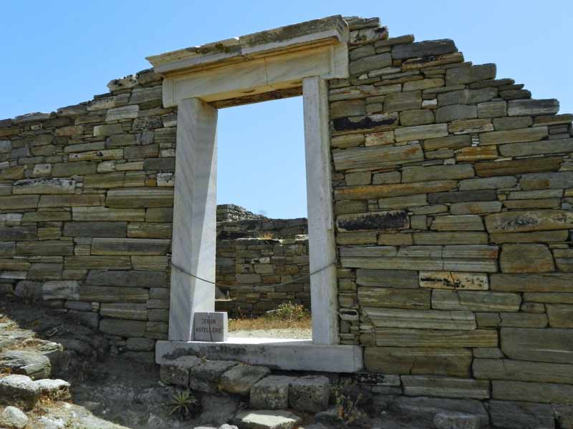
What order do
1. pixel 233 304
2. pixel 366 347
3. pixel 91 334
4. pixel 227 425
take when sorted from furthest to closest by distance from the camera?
pixel 233 304 → pixel 91 334 → pixel 366 347 → pixel 227 425

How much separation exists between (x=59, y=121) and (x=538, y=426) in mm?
5885

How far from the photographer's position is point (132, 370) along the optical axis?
15.0 ft

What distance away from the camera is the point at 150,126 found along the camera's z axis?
510 cm

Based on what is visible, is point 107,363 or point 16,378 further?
point 107,363

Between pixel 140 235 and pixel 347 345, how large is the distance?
100 inches

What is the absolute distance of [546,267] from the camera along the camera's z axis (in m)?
3.63

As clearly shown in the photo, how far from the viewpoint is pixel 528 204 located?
12.2 feet

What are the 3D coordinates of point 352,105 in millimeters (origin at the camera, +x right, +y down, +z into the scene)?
(646, -1077, 4363)

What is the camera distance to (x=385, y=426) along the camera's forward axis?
3.56 meters

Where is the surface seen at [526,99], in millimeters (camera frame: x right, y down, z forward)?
(2098, -1013, 3875)

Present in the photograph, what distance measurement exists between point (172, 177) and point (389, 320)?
9.00 ft

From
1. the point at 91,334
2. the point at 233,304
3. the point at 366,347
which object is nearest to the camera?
the point at 366,347

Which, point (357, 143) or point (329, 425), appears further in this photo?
point (357, 143)

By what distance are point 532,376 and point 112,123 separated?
16.4ft

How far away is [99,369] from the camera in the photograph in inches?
175

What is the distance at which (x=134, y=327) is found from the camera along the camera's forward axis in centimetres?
479

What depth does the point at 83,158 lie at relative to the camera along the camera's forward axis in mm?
5273

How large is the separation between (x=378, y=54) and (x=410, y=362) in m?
2.89

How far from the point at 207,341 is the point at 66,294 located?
1.83m

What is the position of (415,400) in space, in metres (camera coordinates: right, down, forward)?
(1.10, 1.59, 3.78)

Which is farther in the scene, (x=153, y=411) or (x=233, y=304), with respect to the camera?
(x=233, y=304)

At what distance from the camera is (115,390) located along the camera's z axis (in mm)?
4168
